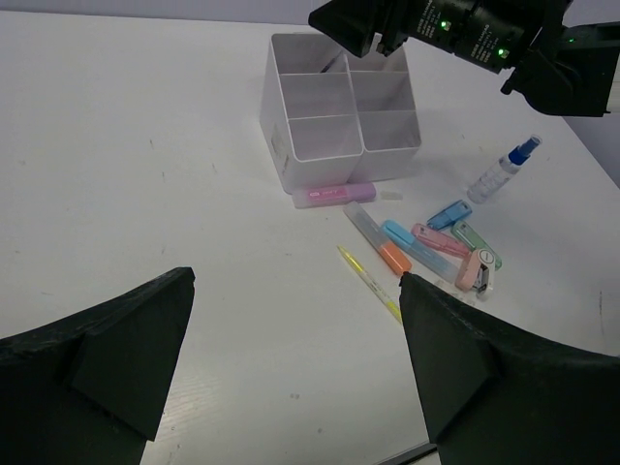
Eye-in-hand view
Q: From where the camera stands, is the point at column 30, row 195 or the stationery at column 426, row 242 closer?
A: That would be the point at column 30, row 195.
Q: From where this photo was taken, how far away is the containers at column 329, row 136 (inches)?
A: It's 19.5 inches away.
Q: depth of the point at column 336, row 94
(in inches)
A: I'd estimate 19.6 inches.
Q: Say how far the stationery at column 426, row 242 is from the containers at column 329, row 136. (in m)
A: Estimated: 0.194 meters.
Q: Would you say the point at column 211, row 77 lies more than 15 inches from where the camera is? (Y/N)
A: Y
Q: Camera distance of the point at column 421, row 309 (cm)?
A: About 11.9 centimeters.
